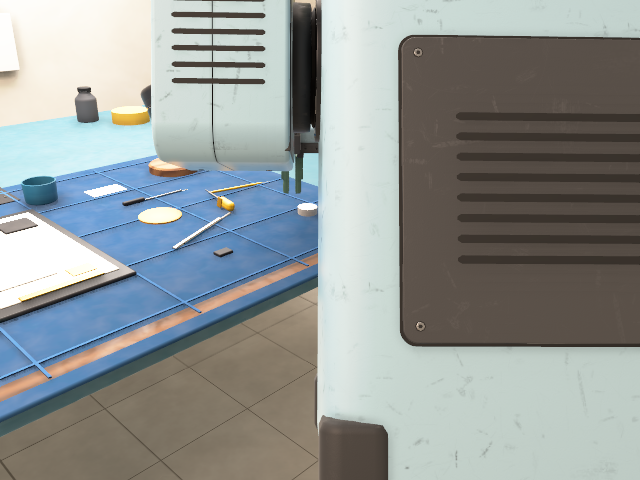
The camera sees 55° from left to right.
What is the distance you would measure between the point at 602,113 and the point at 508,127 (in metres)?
0.062

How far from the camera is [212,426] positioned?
1762mm

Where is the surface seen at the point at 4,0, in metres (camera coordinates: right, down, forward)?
(-1.152, -0.875, 2.234)

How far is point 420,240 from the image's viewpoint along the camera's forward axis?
0.384 metres

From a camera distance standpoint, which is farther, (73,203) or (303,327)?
(303,327)

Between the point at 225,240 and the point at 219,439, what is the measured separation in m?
0.818

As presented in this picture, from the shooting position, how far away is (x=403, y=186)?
1.268 feet

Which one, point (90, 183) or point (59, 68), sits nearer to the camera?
point (90, 183)

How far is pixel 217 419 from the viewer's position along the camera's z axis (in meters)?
1.790

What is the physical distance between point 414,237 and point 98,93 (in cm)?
250.2

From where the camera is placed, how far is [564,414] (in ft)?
1.244

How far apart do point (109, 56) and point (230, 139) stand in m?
2.381

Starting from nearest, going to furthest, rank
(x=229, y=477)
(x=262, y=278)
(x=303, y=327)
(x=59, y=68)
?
(x=262, y=278) → (x=229, y=477) → (x=303, y=327) → (x=59, y=68)

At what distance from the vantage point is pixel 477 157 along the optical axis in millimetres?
388

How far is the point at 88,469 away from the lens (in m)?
1.604

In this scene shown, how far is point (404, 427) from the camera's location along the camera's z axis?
377 millimetres

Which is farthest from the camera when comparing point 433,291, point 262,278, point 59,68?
point 59,68

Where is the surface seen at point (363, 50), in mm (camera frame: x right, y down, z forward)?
(28, -123, 397)

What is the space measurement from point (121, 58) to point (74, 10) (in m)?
0.267

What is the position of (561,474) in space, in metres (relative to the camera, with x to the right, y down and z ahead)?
(0.149, 0.144, 0.376)

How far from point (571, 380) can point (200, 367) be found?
5.792 ft

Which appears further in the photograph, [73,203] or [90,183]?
[90,183]

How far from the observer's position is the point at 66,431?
1734 mm
